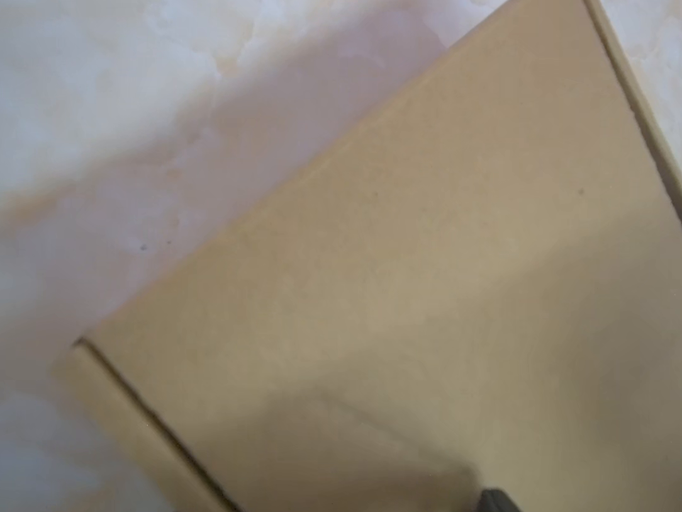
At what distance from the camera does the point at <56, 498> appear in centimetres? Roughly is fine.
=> 10 centimetres
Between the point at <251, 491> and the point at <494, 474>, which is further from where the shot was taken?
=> The point at <494, 474>
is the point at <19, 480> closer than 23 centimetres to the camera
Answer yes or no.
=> Yes
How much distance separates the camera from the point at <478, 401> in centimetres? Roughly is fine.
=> 9 centimetres
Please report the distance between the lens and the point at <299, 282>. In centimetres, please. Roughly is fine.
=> 8 centimetres
